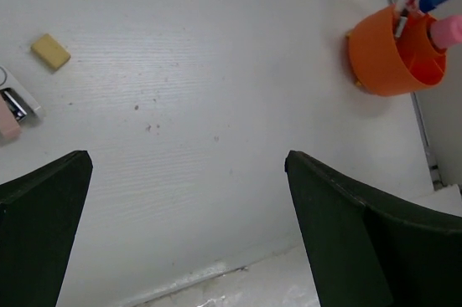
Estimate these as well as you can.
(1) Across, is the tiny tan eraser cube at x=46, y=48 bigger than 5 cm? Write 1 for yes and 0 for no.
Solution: 0
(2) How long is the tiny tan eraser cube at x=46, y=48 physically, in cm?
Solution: about 3.4 cm
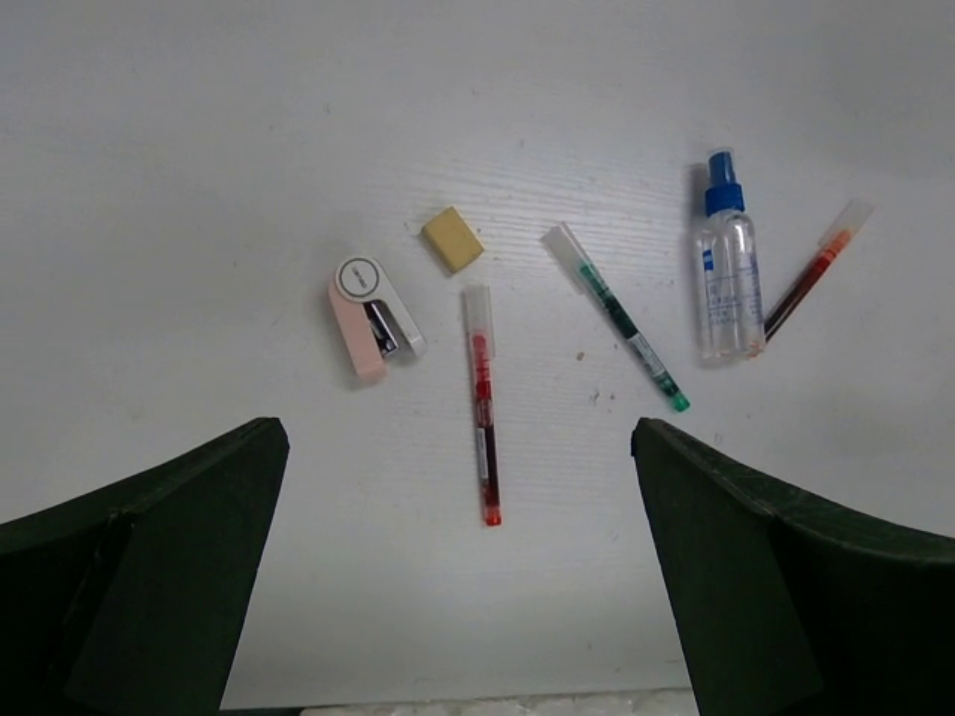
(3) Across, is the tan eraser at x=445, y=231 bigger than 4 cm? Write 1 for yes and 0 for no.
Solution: 0
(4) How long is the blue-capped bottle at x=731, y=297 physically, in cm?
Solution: about 13.0 cm
